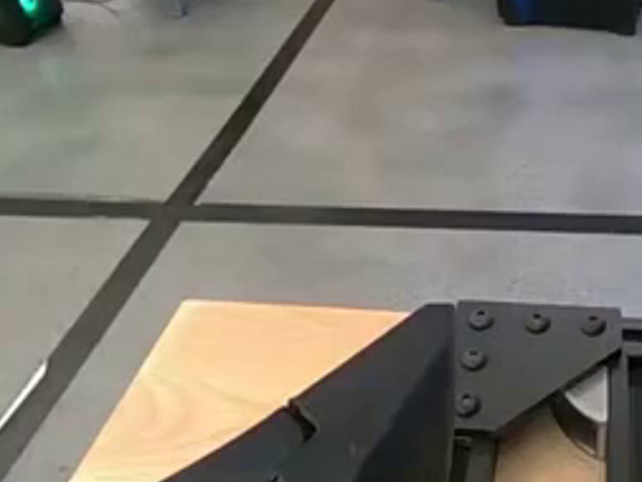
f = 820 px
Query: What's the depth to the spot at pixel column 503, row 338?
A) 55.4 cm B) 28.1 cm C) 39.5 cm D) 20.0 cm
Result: B
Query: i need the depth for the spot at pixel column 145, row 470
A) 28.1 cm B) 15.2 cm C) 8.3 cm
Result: A
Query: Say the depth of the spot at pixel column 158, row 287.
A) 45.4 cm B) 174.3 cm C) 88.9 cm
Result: B
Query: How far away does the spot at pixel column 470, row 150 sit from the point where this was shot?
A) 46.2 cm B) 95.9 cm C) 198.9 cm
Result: C
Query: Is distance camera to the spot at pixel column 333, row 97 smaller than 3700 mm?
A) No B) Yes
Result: B
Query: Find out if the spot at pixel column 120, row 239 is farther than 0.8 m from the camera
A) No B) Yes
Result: B
